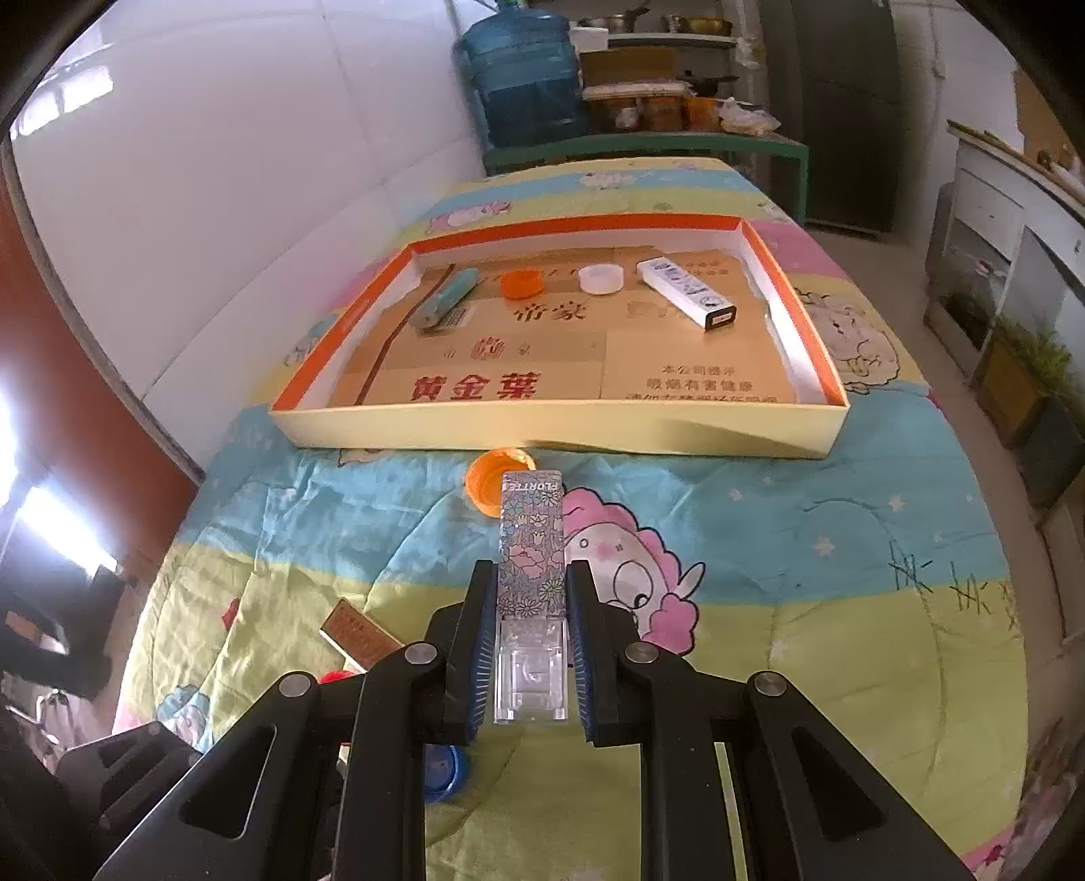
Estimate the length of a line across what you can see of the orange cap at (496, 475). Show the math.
Actual size ≈ 3.1 cm
Edges: (474, 505), (517, 448)
Size in pixels = √((517 - 474)² + (505 - 448)²) = 71 px
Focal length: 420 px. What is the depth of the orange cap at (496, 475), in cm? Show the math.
Distance = focal length · actual size / size in pixels = 420 · 3.1 / 71 = 18.3 cm
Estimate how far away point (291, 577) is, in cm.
17.7
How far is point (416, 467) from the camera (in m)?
0.203
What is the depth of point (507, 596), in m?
0.119
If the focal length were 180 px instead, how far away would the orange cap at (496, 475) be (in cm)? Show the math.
Distance = focal length · actual size / size in pixels = 180 · 3.1 / 71 = 7.9 cm
